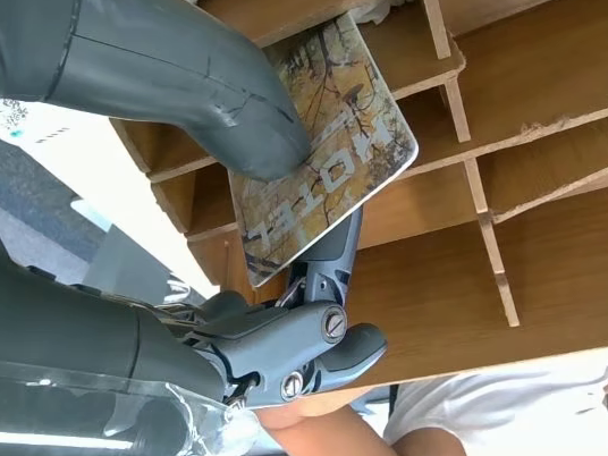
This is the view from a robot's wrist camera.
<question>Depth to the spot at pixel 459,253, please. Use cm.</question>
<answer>23.9 cm</answer>
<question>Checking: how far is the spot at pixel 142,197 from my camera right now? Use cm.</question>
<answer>33.2 cm</answer>
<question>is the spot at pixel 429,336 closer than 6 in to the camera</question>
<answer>nope</answer>
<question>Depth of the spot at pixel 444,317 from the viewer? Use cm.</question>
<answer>22.6 cm</answer>
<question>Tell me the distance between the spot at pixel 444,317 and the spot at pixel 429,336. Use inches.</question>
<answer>0.4 in</answer>
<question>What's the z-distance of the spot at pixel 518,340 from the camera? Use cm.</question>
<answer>21.0 cm</answer>
